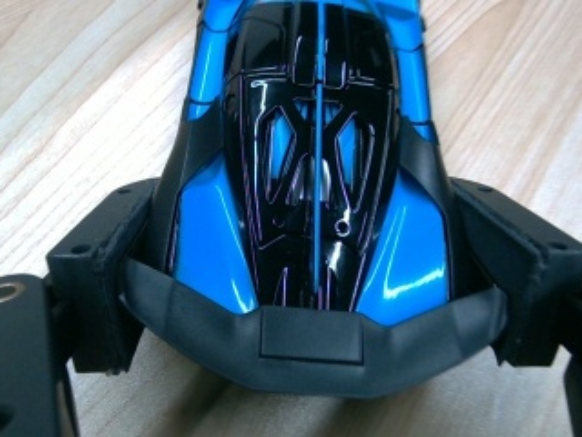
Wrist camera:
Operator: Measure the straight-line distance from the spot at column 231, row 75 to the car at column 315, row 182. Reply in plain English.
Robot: Around 3.3cm.
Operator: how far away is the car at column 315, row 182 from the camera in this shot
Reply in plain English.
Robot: Depth: 8.2cm.
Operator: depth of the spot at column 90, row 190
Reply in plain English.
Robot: It's 11.1cm away.
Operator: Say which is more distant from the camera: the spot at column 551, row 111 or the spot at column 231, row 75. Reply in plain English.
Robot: It would be the spot at column 551, row 111.
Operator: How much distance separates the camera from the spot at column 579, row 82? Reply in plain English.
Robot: Approximately 14.3cm.
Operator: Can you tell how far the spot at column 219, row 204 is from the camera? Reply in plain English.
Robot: Around 8.1cm.
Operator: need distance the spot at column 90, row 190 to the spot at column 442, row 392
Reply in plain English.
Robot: They're about 10.7cm apart.
